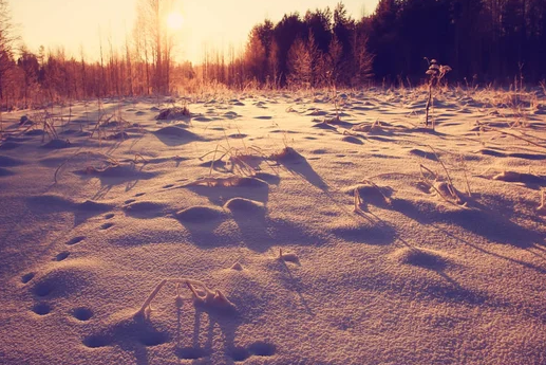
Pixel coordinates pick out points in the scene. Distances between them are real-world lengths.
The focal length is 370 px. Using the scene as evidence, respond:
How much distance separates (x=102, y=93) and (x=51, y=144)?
35.9 feet

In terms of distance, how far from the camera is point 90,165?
245 cm

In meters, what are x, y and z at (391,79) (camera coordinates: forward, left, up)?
(19.20, -6.03, 5.25)

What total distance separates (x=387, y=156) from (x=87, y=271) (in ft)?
6.63

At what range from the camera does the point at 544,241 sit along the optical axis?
1.42 meters

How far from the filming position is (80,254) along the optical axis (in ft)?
4.38

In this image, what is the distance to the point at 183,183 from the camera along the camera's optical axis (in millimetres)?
2044

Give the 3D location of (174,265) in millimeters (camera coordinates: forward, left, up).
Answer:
(1252, 341, -285)

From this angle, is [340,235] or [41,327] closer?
[41,327]

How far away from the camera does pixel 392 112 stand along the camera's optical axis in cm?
537

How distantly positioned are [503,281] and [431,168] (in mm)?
1193

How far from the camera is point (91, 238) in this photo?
146 centimetres

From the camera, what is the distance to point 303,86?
12.5 meters

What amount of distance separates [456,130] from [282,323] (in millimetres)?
3331

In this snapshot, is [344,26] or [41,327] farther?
[344,26]

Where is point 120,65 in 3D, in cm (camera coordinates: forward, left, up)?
(1734, 730, 562)

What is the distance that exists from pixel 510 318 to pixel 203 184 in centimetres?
148

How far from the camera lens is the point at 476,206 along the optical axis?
171 centimetres

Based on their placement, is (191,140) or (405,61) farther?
(405,61)

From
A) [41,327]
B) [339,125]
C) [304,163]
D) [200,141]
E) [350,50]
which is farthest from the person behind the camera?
[350,50]

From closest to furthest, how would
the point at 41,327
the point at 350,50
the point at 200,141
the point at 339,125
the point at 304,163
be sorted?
1. the point at 41,327
2. the point at 304,163
3. the point at 200,141
4. the point at 339,125
5. the point at 350,50

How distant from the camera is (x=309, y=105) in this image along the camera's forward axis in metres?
6.55

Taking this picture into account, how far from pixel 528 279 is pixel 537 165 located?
148cm
